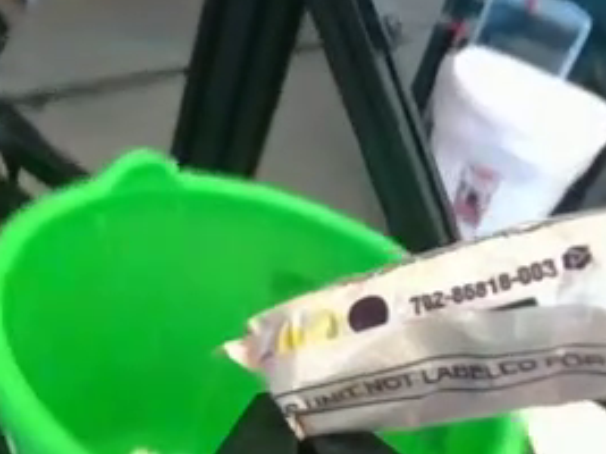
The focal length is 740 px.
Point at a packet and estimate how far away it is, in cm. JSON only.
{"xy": [600, 303], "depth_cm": 8.3}
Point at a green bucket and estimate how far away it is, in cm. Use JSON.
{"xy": [132, 268], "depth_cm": 27.8}
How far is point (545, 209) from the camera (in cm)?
193.6
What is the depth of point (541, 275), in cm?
8.7
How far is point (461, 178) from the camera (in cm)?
193.5
